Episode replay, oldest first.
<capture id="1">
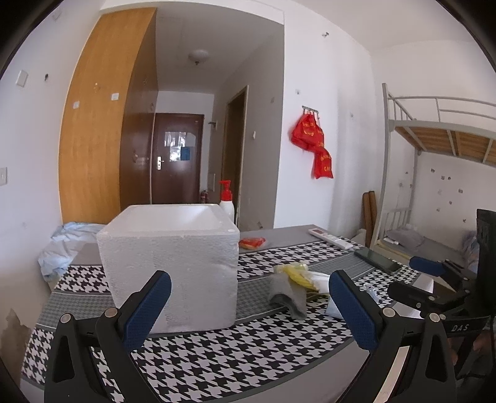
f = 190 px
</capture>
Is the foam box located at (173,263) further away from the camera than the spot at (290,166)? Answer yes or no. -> No.
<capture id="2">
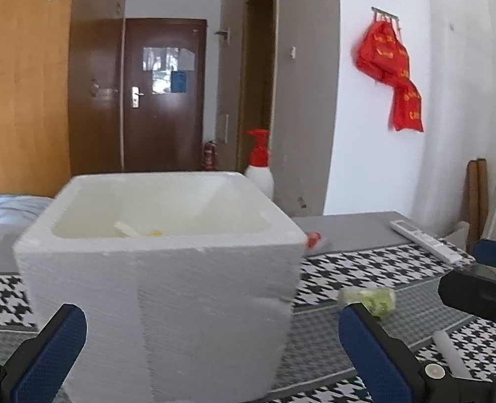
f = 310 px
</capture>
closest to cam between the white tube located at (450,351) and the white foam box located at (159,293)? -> white foam box
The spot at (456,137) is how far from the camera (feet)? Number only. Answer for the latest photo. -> 6
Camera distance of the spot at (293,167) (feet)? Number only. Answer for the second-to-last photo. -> 5
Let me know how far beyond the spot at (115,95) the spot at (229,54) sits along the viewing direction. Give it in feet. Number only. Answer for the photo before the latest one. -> 3
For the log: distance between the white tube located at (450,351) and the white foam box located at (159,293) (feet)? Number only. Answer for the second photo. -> 1
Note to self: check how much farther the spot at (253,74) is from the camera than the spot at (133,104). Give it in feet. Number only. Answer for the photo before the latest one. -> 2
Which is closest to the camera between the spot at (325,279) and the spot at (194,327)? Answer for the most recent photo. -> spot at (194,327)
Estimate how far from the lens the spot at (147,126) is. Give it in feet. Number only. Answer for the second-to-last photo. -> 8
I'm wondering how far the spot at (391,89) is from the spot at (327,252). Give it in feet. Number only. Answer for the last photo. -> 5
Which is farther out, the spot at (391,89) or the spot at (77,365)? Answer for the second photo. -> spot at (391,89)
